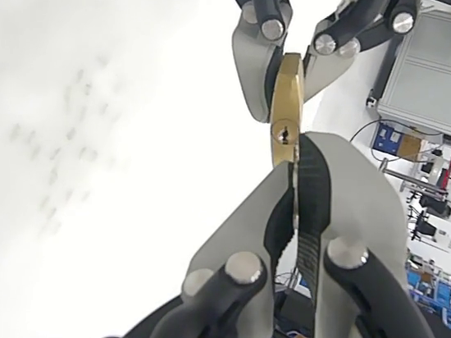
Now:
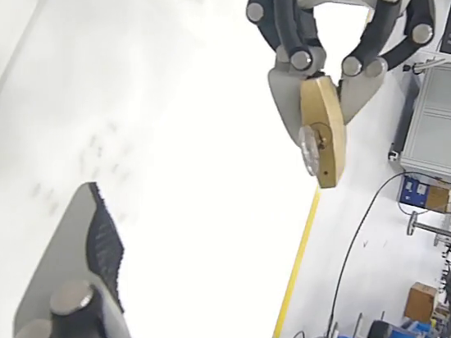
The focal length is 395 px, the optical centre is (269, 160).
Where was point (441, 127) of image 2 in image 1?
[421, 77]
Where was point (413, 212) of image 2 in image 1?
[384, 159]
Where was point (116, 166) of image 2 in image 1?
[106, 106]
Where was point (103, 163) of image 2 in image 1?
[91, 103]
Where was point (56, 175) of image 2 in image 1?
[37, 113]
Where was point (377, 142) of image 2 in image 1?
[357, 87]
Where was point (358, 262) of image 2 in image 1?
hidden
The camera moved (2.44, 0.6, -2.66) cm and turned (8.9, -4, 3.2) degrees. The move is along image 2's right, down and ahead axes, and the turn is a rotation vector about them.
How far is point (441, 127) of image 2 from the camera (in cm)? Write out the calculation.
In image 1: (421, 77)
Lens distortion: small
Corrected for the turn = (421, 77) rotated by (-8.9, 4, -3.2) degrees = (447, 129)
Disparity in x = 447 - 441 = 6 px, too small to triangulate
Depth: about 344.9 cm
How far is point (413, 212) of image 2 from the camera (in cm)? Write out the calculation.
In image 1: (384, 159)
Lens distortion: small
Corrected for the turn = (384, 159) rotated by (-8.9, 4, -3.2) degrees = (418, 214)
Disparity in x = 418 - 413 = 5 px, too small to triangulate
Depth: about 436.2 cm
